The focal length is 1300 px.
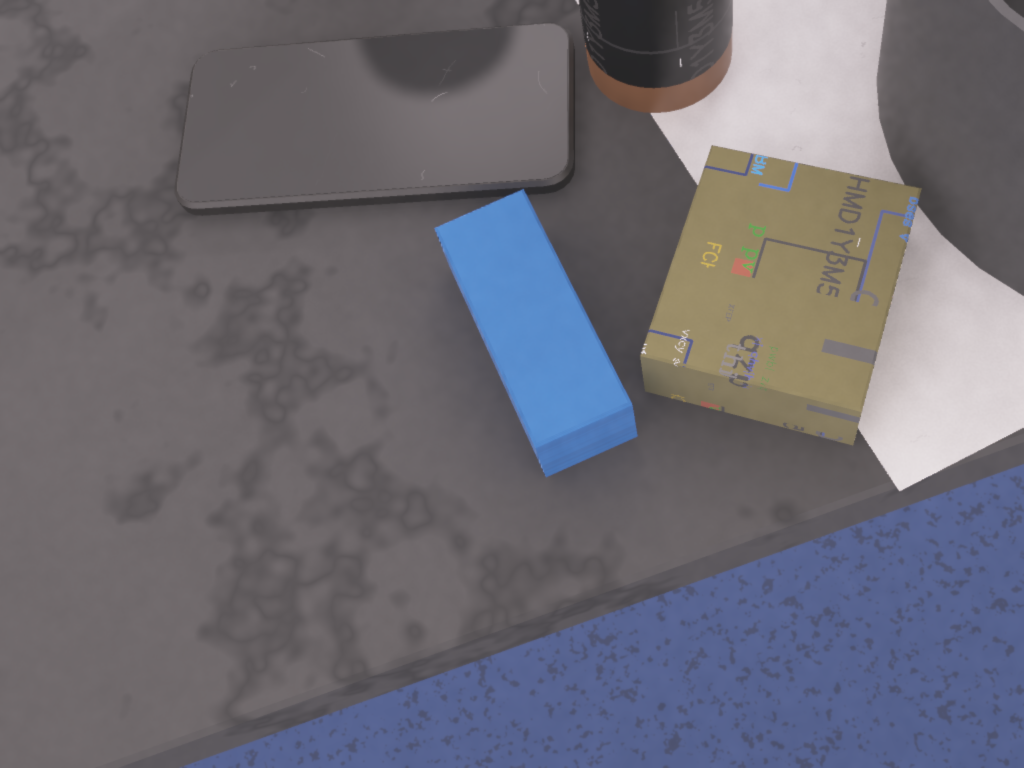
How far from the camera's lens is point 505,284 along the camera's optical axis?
0.419m

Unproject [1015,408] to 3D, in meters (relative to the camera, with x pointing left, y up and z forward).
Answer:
(-0.158, -0.008, 0.407)

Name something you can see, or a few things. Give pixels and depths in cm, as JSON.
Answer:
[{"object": "phone", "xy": [379, 120], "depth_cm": 47.8}]

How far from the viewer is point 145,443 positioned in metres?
0.448

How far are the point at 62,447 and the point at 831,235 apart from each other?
270 millimetres

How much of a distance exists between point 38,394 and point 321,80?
0.155 metres

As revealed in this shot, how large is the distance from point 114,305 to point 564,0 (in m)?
0.205

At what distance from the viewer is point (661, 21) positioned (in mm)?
424

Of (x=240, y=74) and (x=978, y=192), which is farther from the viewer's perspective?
(x=240, y=74)

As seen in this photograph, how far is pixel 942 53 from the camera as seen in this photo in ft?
1.212

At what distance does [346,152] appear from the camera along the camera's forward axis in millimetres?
474

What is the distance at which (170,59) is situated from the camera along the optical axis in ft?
1.691

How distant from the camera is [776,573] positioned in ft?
4.000

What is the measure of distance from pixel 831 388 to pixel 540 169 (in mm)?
136

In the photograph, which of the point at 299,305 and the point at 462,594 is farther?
the point at 299,305

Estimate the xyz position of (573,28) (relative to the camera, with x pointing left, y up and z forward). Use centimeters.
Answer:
(-2.3, 13.5, 49.2)

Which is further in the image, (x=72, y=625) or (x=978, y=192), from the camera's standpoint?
(x=72, y=625)

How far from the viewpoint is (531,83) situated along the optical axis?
0.475 m
